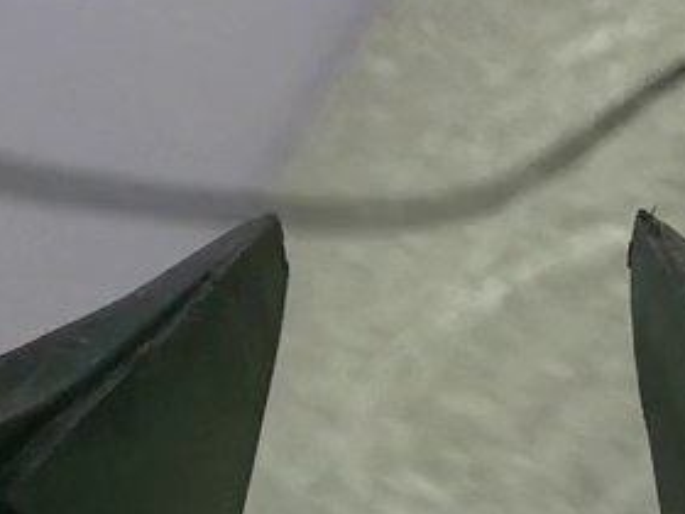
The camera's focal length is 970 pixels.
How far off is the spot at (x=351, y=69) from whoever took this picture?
82.8 centimeters.
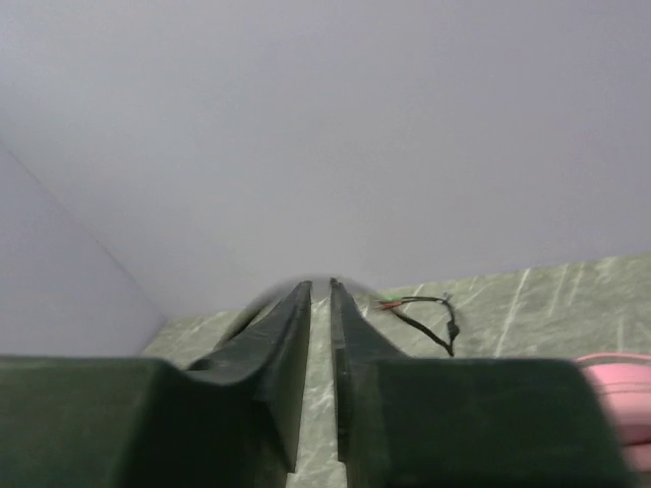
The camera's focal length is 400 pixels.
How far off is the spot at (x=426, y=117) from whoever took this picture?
46.5 centimeters.
